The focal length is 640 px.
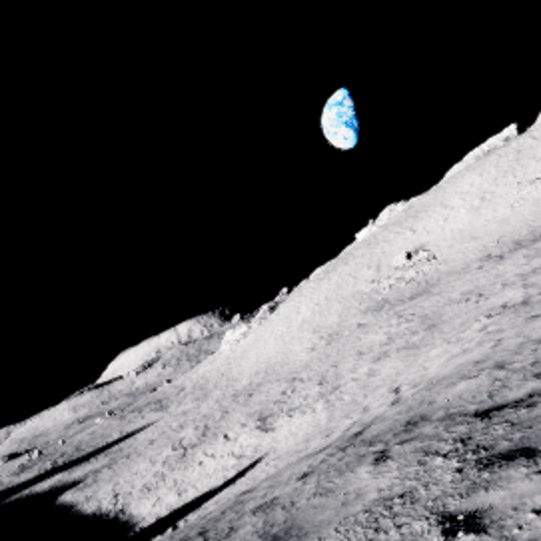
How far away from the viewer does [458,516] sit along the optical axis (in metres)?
4.36

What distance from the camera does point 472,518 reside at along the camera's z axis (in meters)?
4.18

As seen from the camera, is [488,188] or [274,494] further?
[488,188]

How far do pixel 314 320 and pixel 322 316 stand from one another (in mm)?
1506

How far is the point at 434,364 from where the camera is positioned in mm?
23169

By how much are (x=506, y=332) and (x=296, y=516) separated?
12050 mm

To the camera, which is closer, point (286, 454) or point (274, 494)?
point (274, 494)

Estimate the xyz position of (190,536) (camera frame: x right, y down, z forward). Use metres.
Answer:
(-1.37, 4.67, 10.74)

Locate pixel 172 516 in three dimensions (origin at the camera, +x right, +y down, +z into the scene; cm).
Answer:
(-521, 1341, 3353)

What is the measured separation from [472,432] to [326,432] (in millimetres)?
20586

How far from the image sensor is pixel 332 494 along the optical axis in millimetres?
7117

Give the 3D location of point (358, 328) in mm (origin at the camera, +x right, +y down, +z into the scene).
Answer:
(8101, 5512, 56867)

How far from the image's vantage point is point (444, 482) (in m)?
5.34

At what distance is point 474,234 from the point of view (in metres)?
62.2

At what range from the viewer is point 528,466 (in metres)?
4.64

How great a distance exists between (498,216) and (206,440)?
3525cm

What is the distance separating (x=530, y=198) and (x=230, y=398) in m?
34.7

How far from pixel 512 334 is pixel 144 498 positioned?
34.4 m

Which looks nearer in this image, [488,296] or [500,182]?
[488,296]

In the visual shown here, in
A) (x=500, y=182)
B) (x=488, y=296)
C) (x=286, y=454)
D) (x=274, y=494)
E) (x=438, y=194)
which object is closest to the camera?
(x=274, y=494)

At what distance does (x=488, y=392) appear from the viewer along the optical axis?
856 cm

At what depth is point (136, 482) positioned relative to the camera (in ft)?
160

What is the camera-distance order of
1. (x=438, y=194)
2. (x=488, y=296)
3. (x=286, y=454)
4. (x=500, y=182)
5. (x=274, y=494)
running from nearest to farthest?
(x=274, y=494) → (x=286, y=454) → (x=488, y=296) → (x=500, y=182) → (x=438, y=194)
